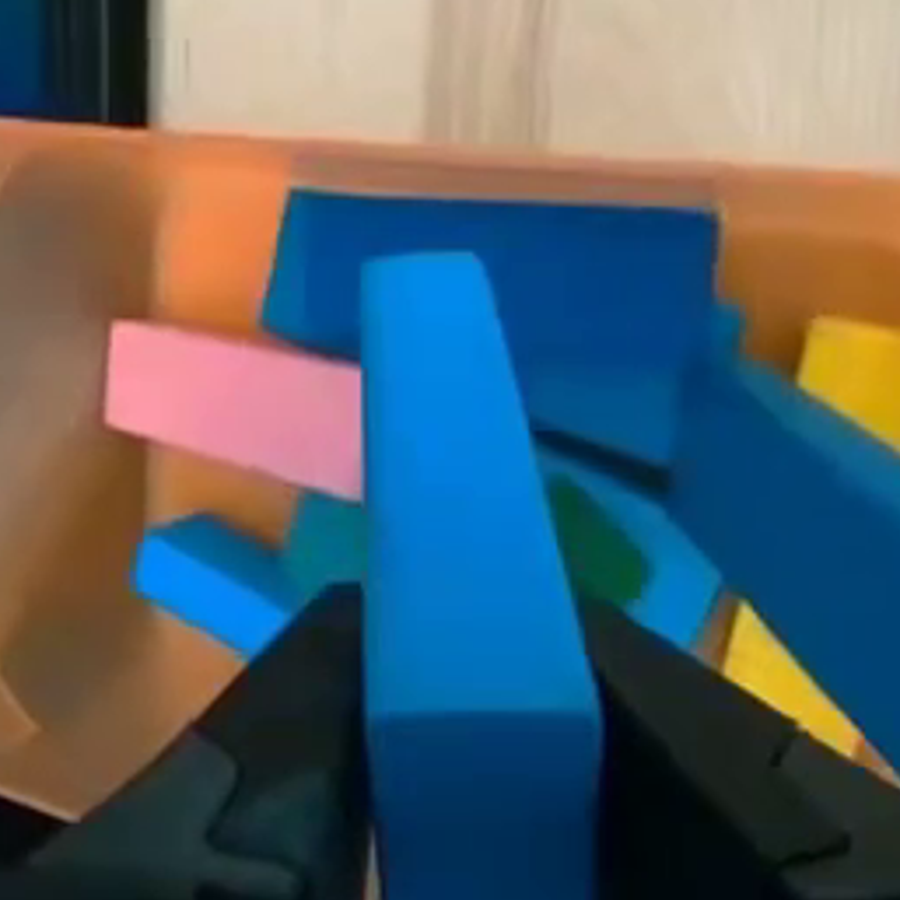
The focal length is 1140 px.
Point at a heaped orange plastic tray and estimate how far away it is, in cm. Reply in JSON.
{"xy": [75, 222], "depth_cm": 22.8}
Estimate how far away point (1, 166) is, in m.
0.201
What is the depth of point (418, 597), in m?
0.085
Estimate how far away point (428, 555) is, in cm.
9.0
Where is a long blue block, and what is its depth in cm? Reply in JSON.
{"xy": [481, 702], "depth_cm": 7.5}
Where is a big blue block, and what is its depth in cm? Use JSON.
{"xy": [208, 572], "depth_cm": 23.5}
